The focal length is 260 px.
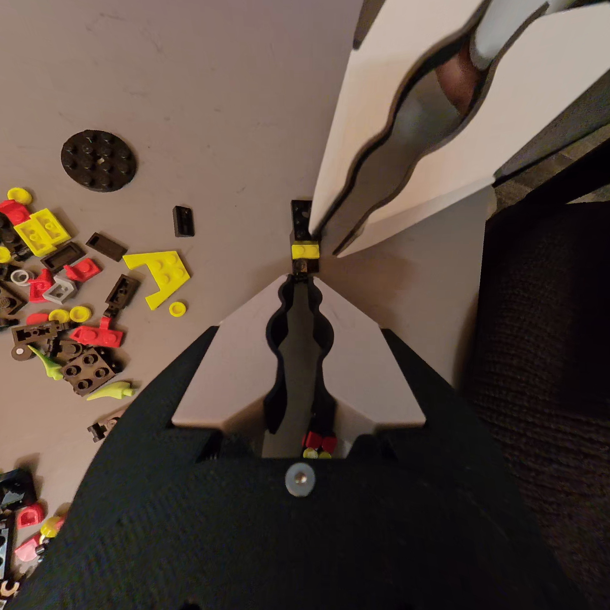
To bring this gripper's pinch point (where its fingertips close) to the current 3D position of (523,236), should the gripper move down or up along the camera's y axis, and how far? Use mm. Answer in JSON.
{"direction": "up", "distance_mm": 37}

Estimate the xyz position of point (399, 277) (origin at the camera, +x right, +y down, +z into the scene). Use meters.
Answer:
(0.065, -0.019, 0.174)

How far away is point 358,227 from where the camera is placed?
0.110 meters

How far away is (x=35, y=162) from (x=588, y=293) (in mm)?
306

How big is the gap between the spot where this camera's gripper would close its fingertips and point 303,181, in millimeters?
65

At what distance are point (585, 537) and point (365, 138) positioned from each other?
0.193 m

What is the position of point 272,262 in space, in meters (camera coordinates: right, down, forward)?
(-0.019, -0.026, 0.154)

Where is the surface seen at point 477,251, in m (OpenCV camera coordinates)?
(0.130, -0.040, 0.192)

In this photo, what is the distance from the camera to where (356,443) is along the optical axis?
0.059 meters

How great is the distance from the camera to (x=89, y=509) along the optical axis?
0.049 metres

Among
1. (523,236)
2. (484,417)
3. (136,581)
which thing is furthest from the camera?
(523,236)

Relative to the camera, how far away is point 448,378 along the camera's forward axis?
0.576 feet

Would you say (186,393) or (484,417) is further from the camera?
(484,417)

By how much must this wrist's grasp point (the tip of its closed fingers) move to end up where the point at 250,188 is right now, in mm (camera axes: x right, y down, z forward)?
(-33, -56, 2)

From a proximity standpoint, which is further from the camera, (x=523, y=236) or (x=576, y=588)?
(x=523, y=236)

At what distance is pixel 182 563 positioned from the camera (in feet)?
0.132

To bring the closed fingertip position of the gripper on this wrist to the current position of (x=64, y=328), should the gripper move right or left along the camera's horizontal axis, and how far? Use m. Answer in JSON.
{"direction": "left", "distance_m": 0.112}

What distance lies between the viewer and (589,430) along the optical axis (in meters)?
0.112

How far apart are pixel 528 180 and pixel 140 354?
162.5cm

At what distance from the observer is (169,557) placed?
4.1 centimetres

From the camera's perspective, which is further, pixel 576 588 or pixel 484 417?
pixel 484 417

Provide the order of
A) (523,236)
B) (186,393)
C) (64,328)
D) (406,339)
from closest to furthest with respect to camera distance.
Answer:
1. (186,393)
2. (64,328)
3. (406,339)
4. (523,236)

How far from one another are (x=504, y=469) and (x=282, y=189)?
16.0cm

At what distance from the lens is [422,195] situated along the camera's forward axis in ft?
0.313

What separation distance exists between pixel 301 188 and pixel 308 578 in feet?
0.556

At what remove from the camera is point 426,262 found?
0.181m

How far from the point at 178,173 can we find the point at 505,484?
0.184m
